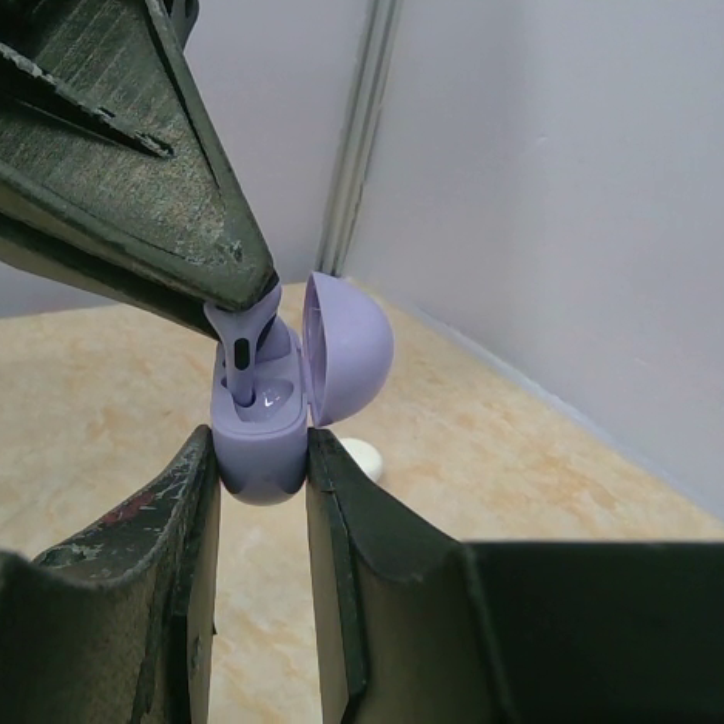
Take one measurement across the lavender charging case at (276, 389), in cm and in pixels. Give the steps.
Physical span ~ 3.7 cm
Opposite edges: (211, 393), (383, 384)
Apparent span = sqrt((383 - 211)**2 + (393 - 384)**2) = 172 px
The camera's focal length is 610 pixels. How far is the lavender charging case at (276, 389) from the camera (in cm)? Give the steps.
Depth = focal length * physical span / apparent span = 610 * 3.7 / 172 = 13.1 cm
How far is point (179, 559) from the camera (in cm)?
8.2
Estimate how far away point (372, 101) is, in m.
0.806
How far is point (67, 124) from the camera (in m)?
0.120
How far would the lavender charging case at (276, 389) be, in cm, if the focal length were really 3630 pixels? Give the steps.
Depth = focal length * physical span / apparent span = 3630 * 3.7 / 172 = 78.1 cm
